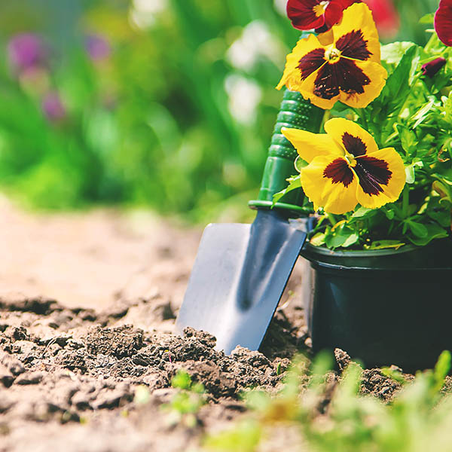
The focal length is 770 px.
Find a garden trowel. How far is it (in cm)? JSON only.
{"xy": [251, 248], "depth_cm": 55.5}
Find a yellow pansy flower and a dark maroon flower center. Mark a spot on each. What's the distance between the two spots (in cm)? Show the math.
Yellow pansy flower: pixel (346, 167), depth ≈ 45.9 cm
Dark maroon flower center: pixel (337, 67), depth ≈ 46.8 cm
Gap across the image ≈ 6.1 cm
Depth gap = 46.8 - 45.9 = 0.9 cm
Straight-line distance = √(gap across the image² + depth gap²) = √(6.1² + 0.9²) = 6.2 cm
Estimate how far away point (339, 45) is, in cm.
46.8
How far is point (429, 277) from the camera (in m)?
0.477
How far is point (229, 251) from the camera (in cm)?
57.0
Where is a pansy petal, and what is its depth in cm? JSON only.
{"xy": [311, 144], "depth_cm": 46.2}
